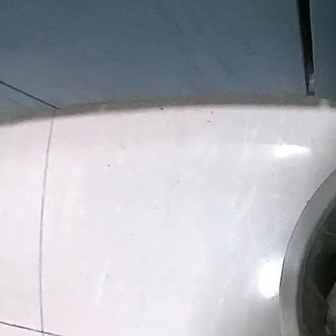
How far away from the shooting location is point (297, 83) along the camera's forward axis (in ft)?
1.365

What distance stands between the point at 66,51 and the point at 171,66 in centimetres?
11.6

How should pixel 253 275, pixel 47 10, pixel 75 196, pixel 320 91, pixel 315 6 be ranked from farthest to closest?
pixel 75 196 → pixel 253 275 → pixel 320 91 → pixel 47 10 → pixel 315 6

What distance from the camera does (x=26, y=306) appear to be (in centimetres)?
68.5

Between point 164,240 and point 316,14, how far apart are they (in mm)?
411

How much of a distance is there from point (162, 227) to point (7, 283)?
0.366 m

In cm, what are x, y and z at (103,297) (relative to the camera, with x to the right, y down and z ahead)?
(-11.6, 20.6, 61.8)

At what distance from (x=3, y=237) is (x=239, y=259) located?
486 millimetres

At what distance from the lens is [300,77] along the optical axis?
396 mm

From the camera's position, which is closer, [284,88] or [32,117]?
[284,88]

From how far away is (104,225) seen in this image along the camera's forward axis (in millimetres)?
637

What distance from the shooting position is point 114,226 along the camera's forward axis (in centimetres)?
62.9

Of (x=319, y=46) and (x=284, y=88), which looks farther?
(x=284, y=88)

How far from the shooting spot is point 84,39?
1.187 feet

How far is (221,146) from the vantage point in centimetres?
57.9

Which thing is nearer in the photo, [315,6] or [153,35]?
[315,6]

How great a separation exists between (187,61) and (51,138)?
1.303ft

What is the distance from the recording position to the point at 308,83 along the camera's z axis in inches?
16.61

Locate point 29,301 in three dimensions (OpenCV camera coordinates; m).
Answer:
(-0.280, 0.231, 0.683)

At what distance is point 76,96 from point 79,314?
14.06 inches

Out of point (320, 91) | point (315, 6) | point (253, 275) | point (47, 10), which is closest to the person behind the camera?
point (315, 6)

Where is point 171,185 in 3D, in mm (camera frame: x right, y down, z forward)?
(6, 26, 600)

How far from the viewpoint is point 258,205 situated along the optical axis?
0.542m
